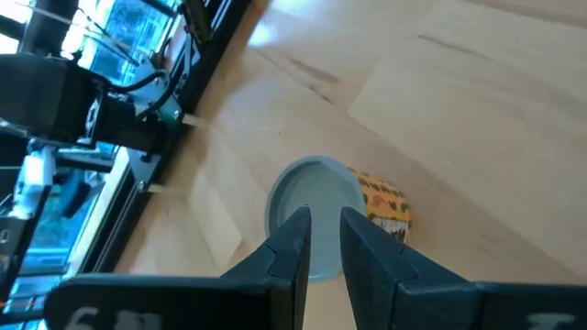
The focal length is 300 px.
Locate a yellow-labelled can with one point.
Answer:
(307, 192)

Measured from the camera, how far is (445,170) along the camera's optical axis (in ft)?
0.544

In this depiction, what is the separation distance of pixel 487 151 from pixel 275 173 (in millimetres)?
160

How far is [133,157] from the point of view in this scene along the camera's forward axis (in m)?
0.419

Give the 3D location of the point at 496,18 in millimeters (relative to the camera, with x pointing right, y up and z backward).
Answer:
(111, 83, -163)

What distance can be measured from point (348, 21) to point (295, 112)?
8.4 cm

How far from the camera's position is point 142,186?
384 millimetres

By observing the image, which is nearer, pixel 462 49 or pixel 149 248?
pixel 462 49

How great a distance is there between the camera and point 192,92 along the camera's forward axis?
37.8 centimetres

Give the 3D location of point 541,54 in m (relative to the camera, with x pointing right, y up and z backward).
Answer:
(0.122, 0.056, -0.146)

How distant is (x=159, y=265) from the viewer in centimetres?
37.6

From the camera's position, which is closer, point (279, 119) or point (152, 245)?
point (279, 119)

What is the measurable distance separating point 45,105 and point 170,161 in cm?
15.7

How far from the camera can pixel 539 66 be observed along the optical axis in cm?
14.5

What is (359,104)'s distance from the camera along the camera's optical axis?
214 millimetres

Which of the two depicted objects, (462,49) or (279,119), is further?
(279,119)

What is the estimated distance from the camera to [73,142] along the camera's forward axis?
301 millimetres

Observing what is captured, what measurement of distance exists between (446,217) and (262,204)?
0.500 ft
